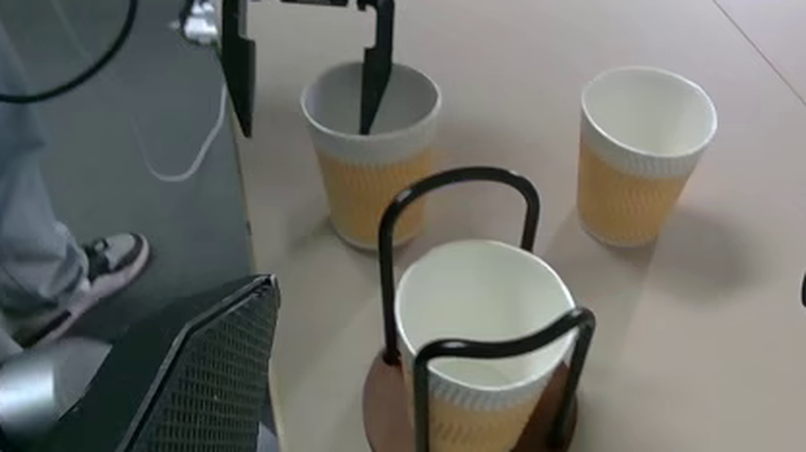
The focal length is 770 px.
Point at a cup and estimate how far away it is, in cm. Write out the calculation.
Location: (648, 118)
Opposite edges: (643, 243), (651, 67)
Size in pixels = √((651 - 643)² + (243 - 67)²) = 176 px
Physical size ≈ 10.0 cm
Depth = focal length × physical size / size in pixels = 770 × 10.0 / 176 = 43.8 cm
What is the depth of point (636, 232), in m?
0.435
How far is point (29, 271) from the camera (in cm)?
102.0
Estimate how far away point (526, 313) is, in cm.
32.0
